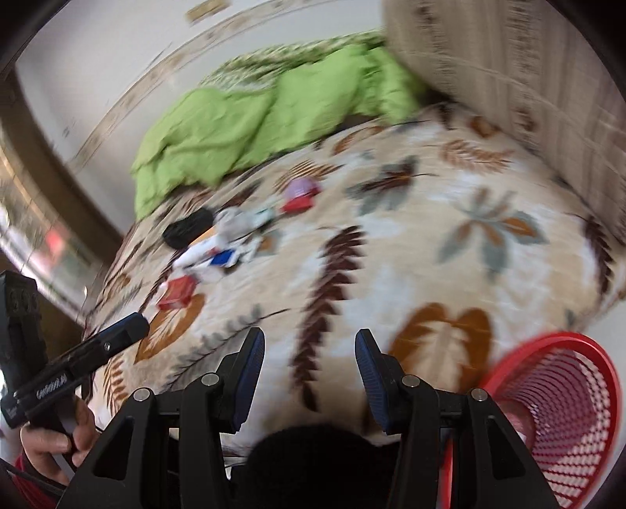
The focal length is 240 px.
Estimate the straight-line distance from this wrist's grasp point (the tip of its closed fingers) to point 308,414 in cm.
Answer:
12.2

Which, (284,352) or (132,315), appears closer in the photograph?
(132,315)

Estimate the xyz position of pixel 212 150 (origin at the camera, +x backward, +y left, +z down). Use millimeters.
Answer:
(-592, 278, -346)

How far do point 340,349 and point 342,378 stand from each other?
0.094 feet

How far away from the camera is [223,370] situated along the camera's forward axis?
0.270ft

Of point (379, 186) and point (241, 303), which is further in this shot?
point (379, 186)

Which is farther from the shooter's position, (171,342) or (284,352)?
(171,342)

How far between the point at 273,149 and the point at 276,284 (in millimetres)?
499

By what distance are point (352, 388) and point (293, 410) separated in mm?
62

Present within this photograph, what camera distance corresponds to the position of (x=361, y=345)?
0.105 metres

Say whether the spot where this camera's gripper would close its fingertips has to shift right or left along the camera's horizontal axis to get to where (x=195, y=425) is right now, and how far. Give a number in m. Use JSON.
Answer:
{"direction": "left", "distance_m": 0.035}

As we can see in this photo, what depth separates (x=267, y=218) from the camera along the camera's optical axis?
39.7 centimetres

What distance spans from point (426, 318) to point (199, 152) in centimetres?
69.9

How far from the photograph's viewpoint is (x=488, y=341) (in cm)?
16.6

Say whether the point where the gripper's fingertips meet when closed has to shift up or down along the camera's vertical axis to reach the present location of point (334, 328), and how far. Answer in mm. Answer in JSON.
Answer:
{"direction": "down", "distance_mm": 22}

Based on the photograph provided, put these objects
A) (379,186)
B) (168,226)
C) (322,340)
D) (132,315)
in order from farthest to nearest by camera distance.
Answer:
1. (168,226)
2. (379,186)
3. (322,340)
4. (132,315)

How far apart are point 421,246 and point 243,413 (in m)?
0.248

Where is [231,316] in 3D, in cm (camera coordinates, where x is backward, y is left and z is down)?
(-29.9, 10.2, 6.2)

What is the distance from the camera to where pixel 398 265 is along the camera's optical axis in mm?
248

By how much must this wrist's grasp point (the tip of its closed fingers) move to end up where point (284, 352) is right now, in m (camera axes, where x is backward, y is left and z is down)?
(-0.109, 0.026, 0.049)

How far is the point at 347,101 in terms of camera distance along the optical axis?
1.786ft

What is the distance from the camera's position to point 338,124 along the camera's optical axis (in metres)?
0.589

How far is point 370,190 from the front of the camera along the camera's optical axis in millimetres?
359

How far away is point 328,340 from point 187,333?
0.211 m

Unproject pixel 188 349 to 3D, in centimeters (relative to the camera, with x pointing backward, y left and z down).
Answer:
(-28.8, 16.6, 10.9)

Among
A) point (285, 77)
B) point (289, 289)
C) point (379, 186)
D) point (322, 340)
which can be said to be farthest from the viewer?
point (285, 77)

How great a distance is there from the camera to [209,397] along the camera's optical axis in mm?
68
